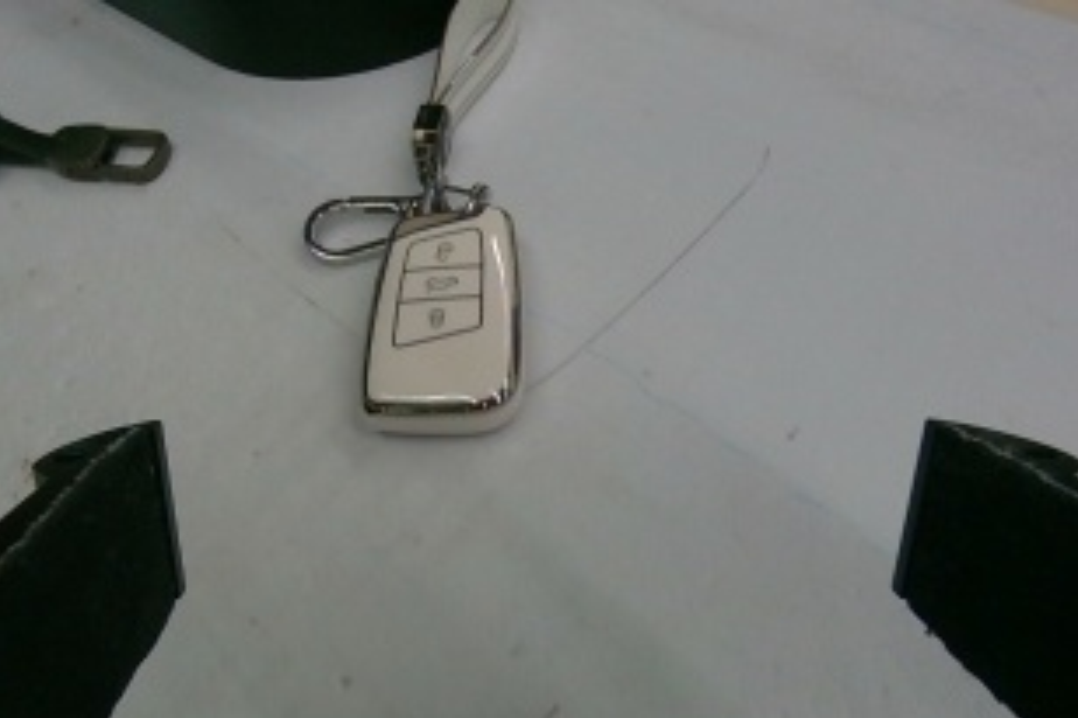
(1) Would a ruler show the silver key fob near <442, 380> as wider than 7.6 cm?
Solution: no
